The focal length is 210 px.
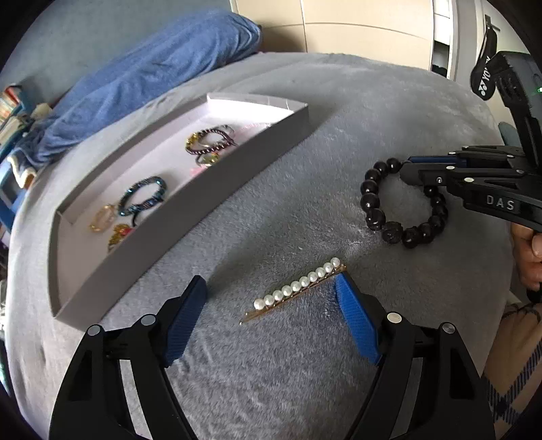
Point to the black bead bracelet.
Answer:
[403,203]

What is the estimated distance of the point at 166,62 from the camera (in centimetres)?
65.0

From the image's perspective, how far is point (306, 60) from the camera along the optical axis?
55.0cm

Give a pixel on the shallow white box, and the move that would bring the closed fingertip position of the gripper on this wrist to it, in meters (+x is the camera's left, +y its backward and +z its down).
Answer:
[217,189], offset (0.039, -0.017, -0.060)

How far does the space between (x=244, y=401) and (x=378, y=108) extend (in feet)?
1.156

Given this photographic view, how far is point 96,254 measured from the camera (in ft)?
0.491

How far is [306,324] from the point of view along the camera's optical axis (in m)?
0.098

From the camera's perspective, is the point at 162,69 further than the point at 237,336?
Yes

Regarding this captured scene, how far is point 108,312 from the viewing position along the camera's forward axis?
0.112 metres

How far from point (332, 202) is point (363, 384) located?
0.390 ft

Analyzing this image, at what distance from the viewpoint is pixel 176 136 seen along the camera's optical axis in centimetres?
25.9

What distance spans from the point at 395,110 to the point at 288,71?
35.5 cm

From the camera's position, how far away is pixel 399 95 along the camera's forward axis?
0.274m

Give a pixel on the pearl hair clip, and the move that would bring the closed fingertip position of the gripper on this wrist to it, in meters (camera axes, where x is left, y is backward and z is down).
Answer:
[298,288], offset (-0.015, 0.023, 0.000)

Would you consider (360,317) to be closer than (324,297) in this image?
Yes

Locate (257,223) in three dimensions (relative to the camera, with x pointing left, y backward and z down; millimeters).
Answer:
(9, -144, 0)

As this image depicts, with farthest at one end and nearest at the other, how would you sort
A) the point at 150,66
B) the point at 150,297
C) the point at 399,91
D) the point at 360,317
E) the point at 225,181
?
the point at 150,66 → the point at 399,91 → the point at 225,181 → the point at 150,297 → the point at 360,317

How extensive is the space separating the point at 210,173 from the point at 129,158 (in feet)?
0.618

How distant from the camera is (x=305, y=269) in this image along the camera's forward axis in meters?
0.117

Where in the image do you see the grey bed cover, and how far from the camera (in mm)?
(288, 203), 151 mm

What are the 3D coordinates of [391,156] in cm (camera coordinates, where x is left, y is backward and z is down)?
(-11.5, -16.9, -6.5)
